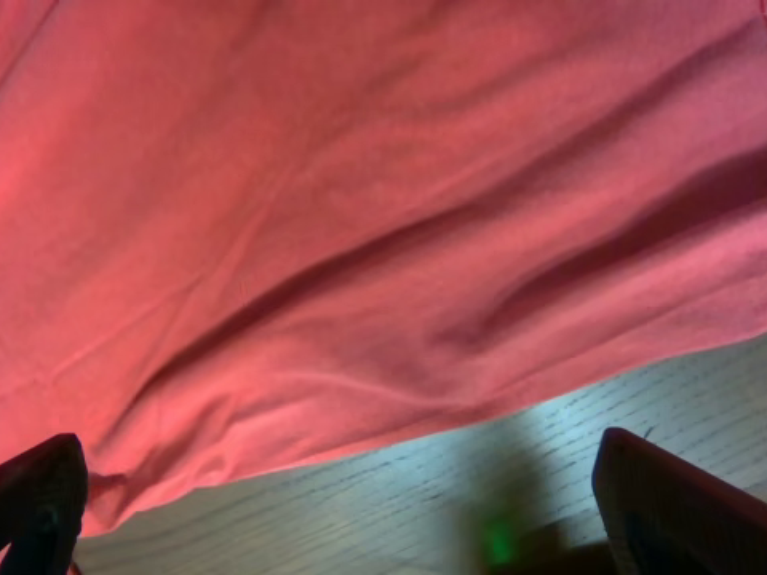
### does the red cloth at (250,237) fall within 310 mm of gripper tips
yes

